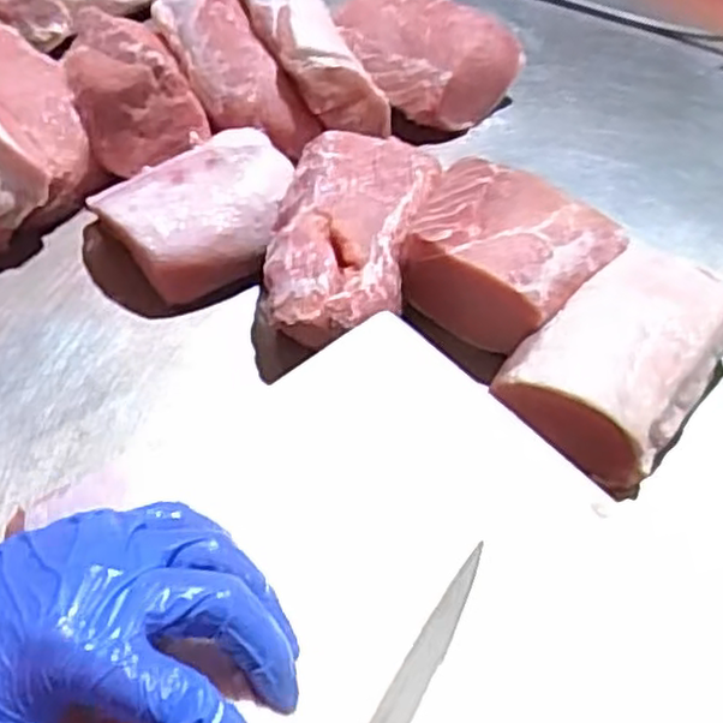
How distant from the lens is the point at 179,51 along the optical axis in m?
0.741

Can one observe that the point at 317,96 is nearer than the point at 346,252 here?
No

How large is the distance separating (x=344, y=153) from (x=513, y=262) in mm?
168

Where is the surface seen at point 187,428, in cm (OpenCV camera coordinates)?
(-12.2, 4.7, 58.7)

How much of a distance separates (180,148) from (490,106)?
29.5cm

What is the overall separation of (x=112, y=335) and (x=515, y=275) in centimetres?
30.6

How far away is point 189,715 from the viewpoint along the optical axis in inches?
9.78

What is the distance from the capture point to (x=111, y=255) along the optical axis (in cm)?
71.0

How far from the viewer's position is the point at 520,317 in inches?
23.37

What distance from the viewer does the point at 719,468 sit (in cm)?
58.7

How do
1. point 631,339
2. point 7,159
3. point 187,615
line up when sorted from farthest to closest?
point 7,159, point 631,339, point 187,615

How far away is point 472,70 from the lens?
76.7 cm

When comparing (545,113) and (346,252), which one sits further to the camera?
(545,113)

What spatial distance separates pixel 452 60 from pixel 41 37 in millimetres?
398

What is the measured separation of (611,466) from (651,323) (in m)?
0.102

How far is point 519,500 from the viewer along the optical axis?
42.1 cm

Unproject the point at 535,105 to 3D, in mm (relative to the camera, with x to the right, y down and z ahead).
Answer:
(166, -245, 827)

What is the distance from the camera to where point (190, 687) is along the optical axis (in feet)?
0.828

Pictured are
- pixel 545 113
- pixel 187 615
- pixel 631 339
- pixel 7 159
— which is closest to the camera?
pixel 187 615

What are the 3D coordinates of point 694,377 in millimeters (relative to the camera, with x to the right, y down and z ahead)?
(224, 11, 574)

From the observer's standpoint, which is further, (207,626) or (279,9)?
(279,9)

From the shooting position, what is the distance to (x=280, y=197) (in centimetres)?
66.3

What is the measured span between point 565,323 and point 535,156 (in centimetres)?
24.6
